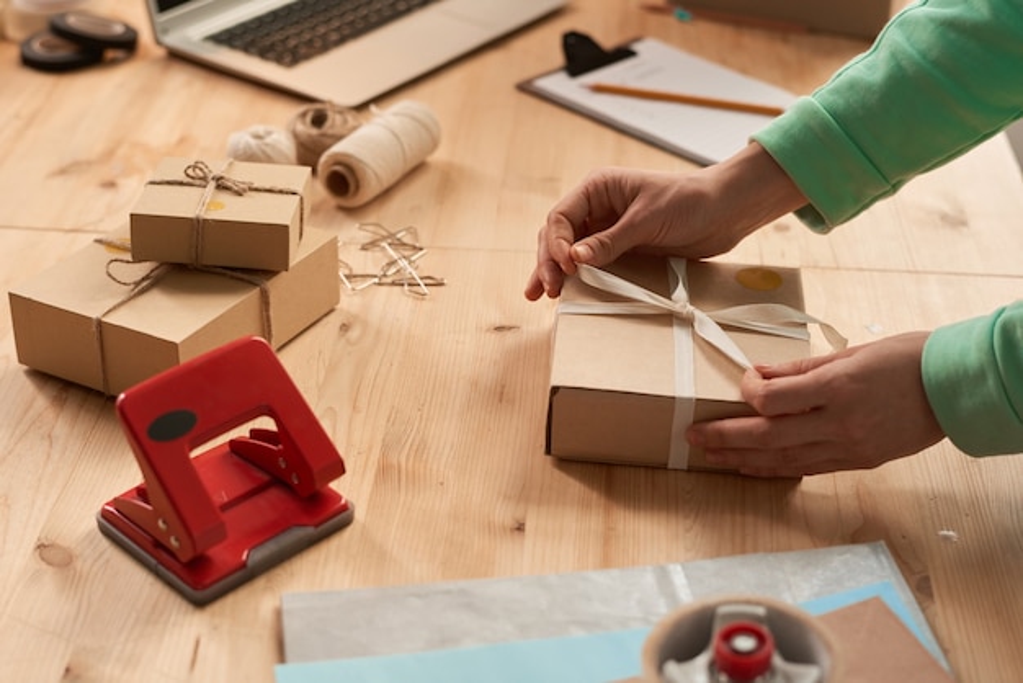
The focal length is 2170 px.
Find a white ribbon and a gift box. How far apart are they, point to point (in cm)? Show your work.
White ribbon: pixel (685, 334), depth ≈ 137.4 cm
Gift box: pixel (159, 311), depth ≈ 137.9 cm
Gap in the image plane ≈ 33.4 cm
Depth gap = 137.9 − 137.4 = 0.5 cm
Distance = √(gap in the image plane² + depth gap²) = √(33.4² + 0.5²) = 33.4 cm
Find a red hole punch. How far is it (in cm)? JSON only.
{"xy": [227, 477], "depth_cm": 130.9}
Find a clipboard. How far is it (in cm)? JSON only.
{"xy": [651, 113], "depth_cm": 179.5}
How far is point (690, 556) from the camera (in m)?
1.286
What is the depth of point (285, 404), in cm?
127.4
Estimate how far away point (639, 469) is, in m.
1.357
